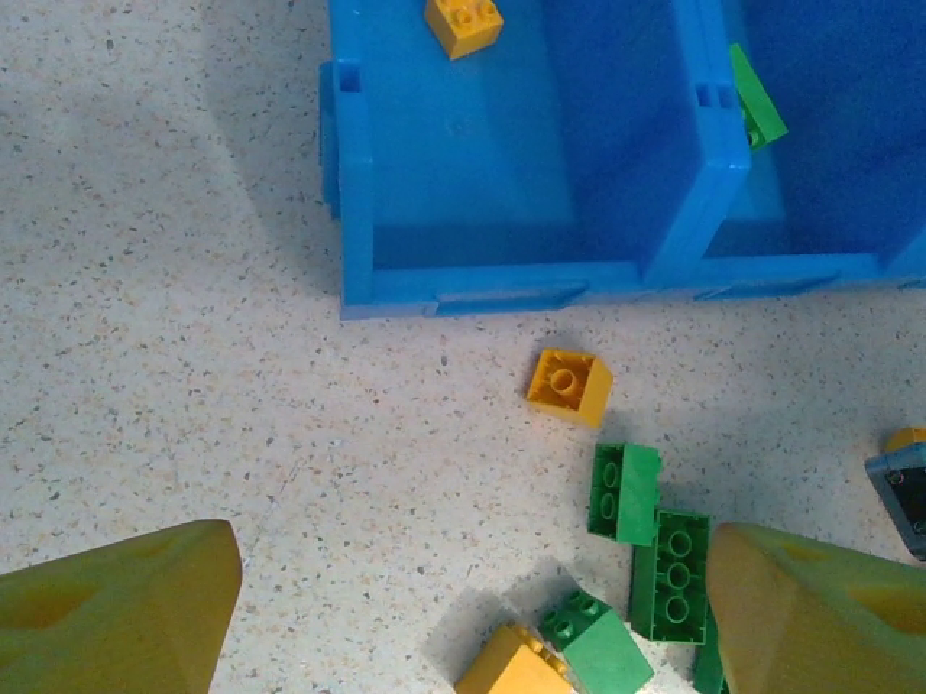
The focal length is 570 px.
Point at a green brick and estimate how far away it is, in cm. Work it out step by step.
Pixel: (625, 492)
Edge pixels: (620, 539), (629, 444)
Size in pixels = √((629 − 620)² + (539 − 444)²) = 95 px
Real size ≈ 4.6 cm
Distance from the camera = focal length × real size / size in pixels = 570 × 4.6 / 95 = 27.6 cm
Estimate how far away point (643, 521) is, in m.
0.276
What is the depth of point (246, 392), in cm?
27.0
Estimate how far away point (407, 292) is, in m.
0.242
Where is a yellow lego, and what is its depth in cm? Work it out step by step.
Pixel: (465, 25)
Edge pixels: (431, 29), (499, 29)
Size in pixels = 499 − 431 = 68 px
Real size ≈ 3.9 cm
Distance from the camera = focal length × real size / size in pixels = 570 × 3.9 / 68 = 32.7 cm
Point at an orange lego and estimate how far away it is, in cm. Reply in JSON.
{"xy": [512, 664], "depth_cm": 25.0}
